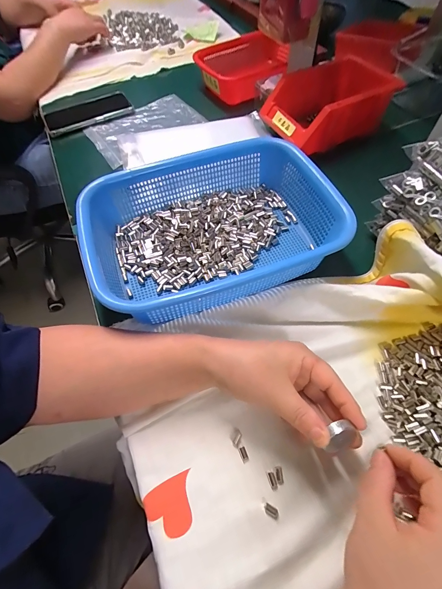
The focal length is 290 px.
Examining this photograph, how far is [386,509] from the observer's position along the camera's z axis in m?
0.19

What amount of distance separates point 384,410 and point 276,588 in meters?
0.17

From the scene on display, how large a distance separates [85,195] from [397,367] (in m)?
0.40

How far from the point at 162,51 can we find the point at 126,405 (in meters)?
0.82

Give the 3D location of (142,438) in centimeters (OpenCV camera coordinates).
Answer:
(-7.5, 13.7, 27.8)

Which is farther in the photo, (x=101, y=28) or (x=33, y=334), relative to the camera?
(x=101, y=28)

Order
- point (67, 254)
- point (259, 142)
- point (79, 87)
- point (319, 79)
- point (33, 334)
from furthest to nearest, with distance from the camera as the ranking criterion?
point (67, 254) → point (79, 87) → point (319, 79) → point (259, 142) → point (33, 334)

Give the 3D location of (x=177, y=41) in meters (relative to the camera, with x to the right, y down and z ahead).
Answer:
(-0.109, -0.635, 0.732)

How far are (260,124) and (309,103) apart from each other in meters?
0.09

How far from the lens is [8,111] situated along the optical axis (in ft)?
2.08

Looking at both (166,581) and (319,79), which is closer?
(166,581)

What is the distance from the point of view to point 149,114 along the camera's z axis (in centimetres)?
58.1

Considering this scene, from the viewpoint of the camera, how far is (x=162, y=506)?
9.82 inches

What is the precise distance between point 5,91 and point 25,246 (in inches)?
31.24

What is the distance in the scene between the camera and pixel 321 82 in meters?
0.49

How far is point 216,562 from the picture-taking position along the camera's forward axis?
0.23m

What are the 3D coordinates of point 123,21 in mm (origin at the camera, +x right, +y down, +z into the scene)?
(-267, -750, 800)

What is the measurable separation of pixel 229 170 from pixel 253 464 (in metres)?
0.36

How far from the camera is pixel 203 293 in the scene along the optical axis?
0.27m

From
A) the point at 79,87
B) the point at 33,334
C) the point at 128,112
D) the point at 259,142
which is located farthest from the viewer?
the point at 79,87

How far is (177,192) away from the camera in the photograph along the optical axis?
405 mm

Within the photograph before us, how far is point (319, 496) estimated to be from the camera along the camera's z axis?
250 mm

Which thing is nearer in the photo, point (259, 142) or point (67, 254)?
point (259, 142)
